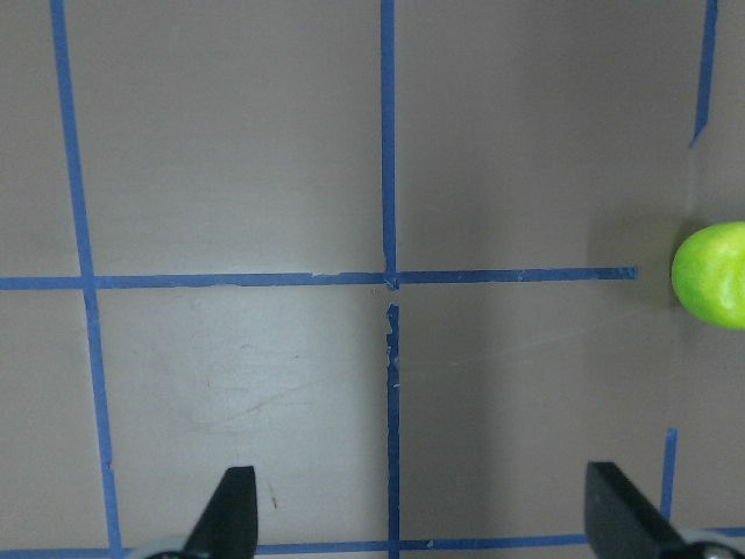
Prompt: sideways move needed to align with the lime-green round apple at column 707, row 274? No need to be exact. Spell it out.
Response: Nine inches right.

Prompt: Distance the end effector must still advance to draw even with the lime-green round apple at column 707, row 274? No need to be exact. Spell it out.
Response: Nine inches.

